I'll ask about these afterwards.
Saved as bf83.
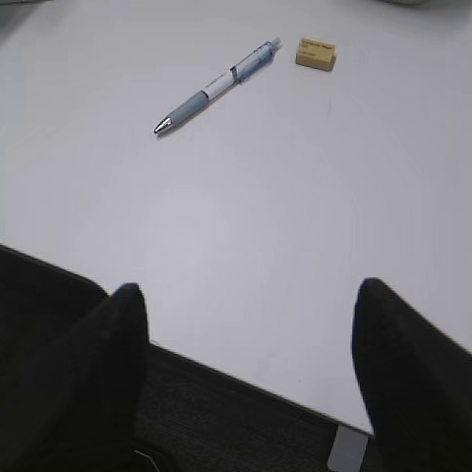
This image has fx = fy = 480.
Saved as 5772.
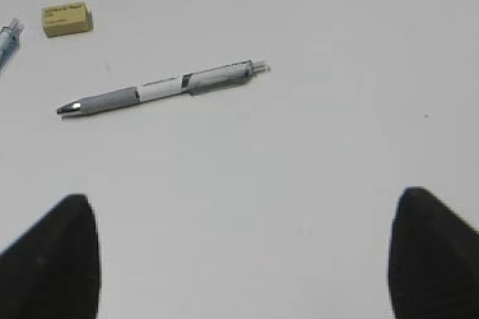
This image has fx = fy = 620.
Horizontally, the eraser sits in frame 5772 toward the left.
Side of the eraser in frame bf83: right.
